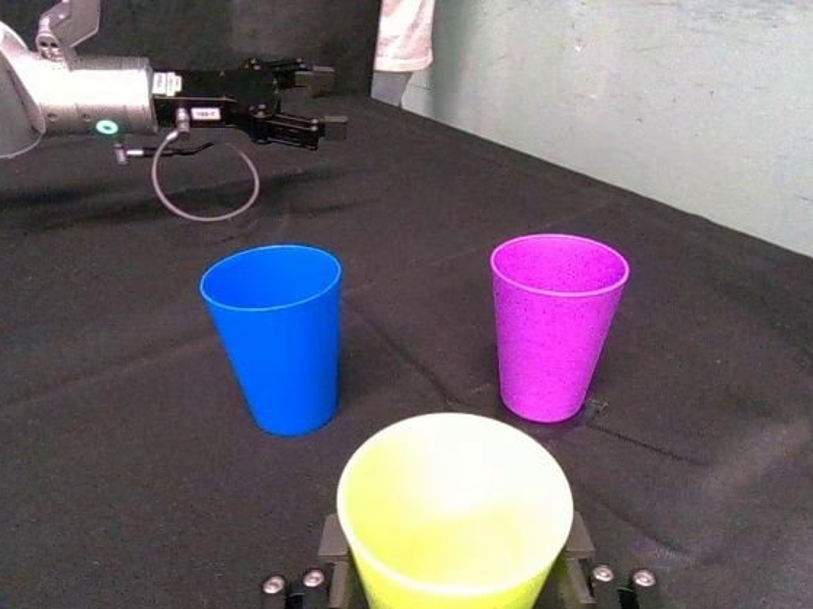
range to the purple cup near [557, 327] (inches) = 10.1
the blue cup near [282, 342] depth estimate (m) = 0.251
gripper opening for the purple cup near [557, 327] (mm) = 53
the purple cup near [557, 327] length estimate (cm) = 9.7
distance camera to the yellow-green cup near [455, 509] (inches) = 7.4
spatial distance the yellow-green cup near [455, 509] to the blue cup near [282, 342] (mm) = 111
